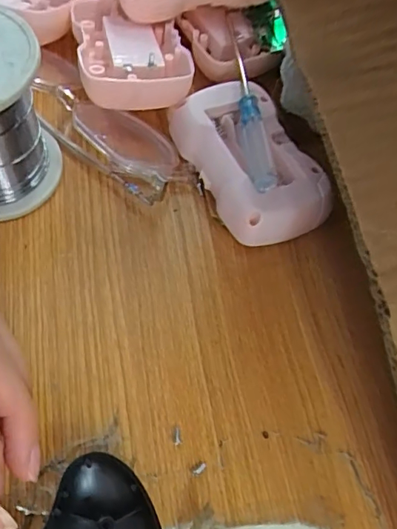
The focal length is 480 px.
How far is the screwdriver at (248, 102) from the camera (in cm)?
22.8
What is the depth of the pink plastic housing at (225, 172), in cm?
23.4
